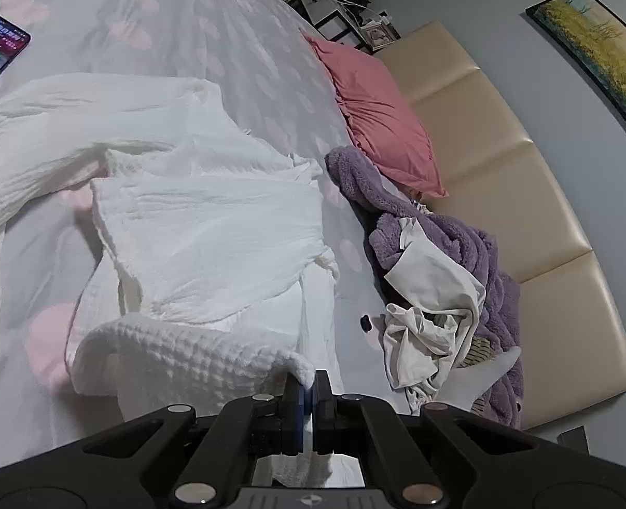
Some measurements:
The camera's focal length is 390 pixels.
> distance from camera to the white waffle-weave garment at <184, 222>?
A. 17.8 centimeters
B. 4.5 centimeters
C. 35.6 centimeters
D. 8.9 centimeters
C. 35.6 centimeters
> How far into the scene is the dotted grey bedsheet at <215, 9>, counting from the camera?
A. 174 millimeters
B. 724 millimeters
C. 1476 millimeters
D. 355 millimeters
B. 724 millimeters
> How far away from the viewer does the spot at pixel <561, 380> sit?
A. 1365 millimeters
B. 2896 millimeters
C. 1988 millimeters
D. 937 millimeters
D. 937 millimeters
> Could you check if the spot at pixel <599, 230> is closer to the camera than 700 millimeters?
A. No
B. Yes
A. No
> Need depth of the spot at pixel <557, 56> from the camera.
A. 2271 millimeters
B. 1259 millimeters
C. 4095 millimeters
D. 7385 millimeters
B. 1259 millimeters
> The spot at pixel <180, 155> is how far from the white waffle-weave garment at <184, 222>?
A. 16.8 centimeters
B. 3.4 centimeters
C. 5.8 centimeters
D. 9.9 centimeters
D. 9.9 centimeters
